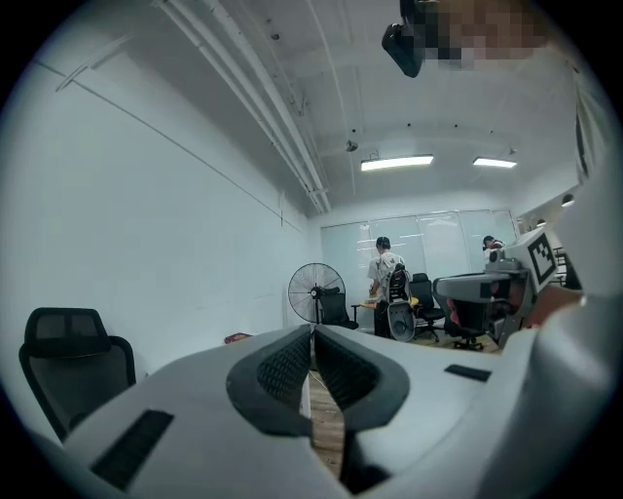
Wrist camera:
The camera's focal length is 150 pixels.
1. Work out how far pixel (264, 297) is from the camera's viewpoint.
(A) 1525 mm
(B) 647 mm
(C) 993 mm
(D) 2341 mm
A
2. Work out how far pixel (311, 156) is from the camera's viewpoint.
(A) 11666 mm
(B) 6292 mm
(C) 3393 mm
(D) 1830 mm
D
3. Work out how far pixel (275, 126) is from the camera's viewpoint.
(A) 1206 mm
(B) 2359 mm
A
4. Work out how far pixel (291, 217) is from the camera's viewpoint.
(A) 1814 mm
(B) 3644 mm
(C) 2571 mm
C
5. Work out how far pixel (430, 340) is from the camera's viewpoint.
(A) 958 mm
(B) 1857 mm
B
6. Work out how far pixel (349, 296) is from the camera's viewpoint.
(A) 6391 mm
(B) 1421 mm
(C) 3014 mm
C
